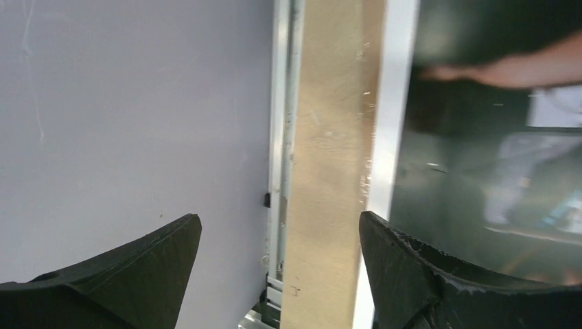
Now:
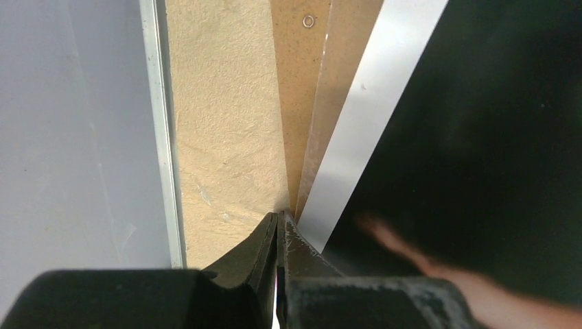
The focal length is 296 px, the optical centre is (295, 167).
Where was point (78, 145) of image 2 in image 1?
[227, 82]
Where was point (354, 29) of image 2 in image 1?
out of view
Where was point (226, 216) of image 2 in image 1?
[329, 134]
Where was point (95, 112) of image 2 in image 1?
[239, 59]
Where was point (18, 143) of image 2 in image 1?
[202, 72]
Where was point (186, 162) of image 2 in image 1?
[303, 91]
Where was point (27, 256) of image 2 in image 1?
[196, 153]
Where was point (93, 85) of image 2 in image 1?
[240, 39]
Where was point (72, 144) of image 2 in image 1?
[224, 80]
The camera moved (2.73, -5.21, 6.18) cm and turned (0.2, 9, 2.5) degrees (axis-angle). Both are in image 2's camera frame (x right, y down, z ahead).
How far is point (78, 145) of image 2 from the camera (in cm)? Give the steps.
In image 1: (227, 82)
Lens distortion: small
With the camera's turn undone = (227, 82) rotated by (-0.2, -9, -2.5) degrees = (172, 83)
Disparity in x = 172 − 78 = 94 px
Pixels from centre = 172 − 295 = -123 px
Depth = (focal length × move right − pixels from centre × move ahead) / disparity = (296 × 2.73 − (-123) × 6.18) / 94 = (808.08 − (-760.14)) / 94 = 1568.22 / 94 = 16.7 cm
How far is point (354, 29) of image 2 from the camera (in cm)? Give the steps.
In image 1: out of view, so can't triangulate
Depth by eye ≈ 10.2 cm
